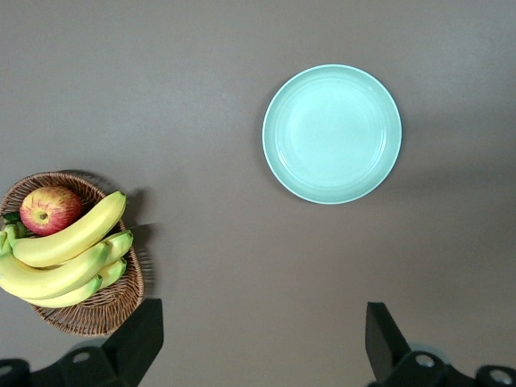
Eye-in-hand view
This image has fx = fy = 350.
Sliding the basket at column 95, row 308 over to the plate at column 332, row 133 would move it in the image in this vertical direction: up.
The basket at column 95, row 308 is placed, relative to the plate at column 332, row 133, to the left in this shot.
